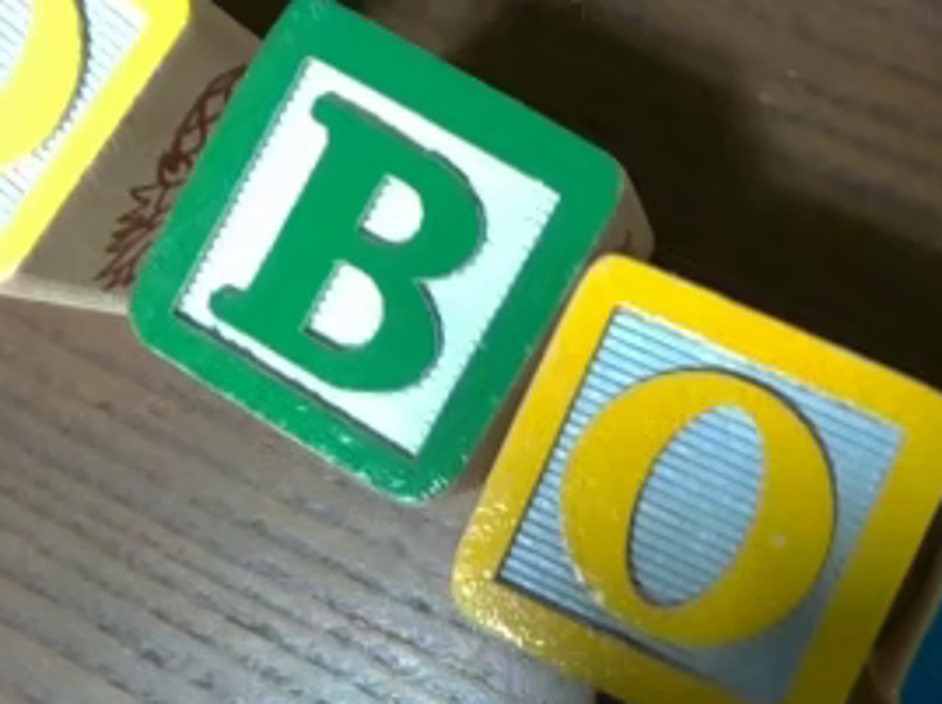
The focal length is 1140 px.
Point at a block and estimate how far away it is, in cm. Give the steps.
Pixel: (723, 464)
Opposite edges: (511, 424), (890, 599)
Size in the image = sqrt((890 - 511)**2 + (599 - 424)**2) = 417 px
Physical size ~ 3.0 cm
Depth = focal length * physical size / size in the image = 1140 * 3.0 / 417 = 8.2 cm
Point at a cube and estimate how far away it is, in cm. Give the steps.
Pixel: (397, 215)
Opposite edges: (284, 430), (489, 88)
Size in the image = sqrt((489 - 284)**2 + (430 - 88)**2) = 399 px
Physical size ~ 3.0 cm
Depth = focal length * physical size / size in the image = 1140 * 3.0 / 399 = 8.6 cm
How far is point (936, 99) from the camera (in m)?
0.11
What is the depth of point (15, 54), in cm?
9.0
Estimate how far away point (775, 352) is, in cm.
8.2
